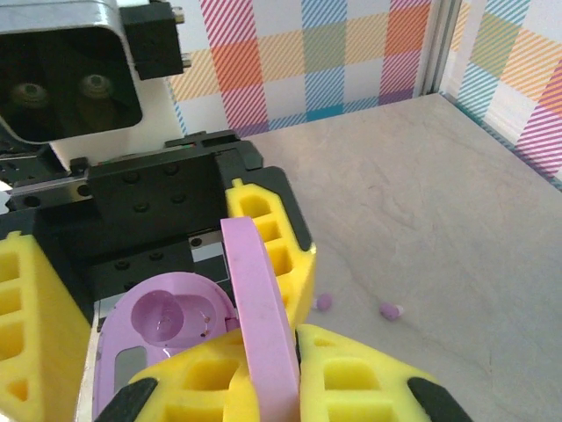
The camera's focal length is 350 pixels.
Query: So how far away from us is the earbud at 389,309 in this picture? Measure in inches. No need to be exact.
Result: That's 16 in.
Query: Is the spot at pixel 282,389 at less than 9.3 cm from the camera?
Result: Yes.
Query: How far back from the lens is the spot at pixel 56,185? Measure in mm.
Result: Somewhere near 136 mm.
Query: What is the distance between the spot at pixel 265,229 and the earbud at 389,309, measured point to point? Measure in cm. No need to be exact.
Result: That's roughly 33 cm.
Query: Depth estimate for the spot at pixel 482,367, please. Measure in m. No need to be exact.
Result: Roughly 0.36 m.
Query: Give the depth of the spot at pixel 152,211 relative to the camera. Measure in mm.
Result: 152 mm or so.
